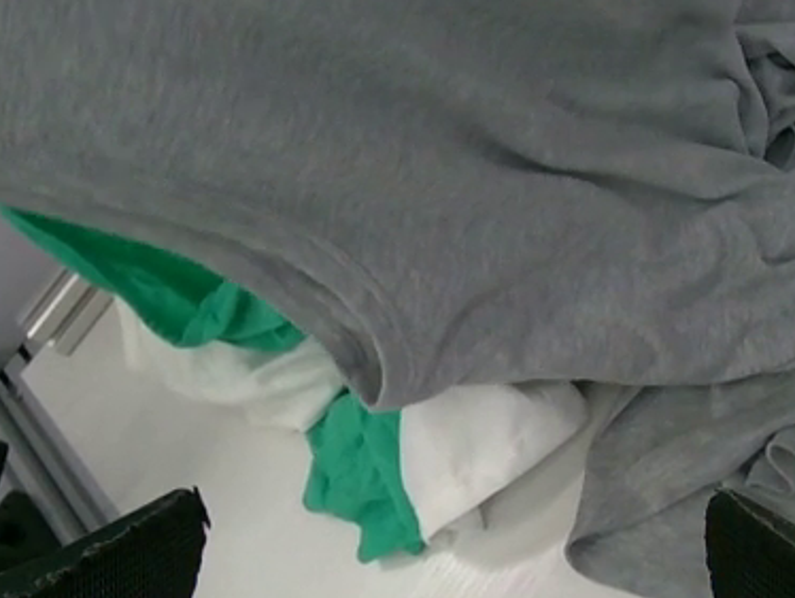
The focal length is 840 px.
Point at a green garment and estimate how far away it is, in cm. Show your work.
Pixel: (353, 486)
Opposite edges: (339, 399), (371, 560)
Apparent size = sqrt((371 - 339)**2 + (560 - 399)**2) = 164 px
True size ~ 9.6 cm
Distance = focal length * true size / apparent size = 840 * 9.6 / 164 = 49.2 cm
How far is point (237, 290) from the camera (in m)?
0.46
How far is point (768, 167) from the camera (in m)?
0.42
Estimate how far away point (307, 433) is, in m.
0.52
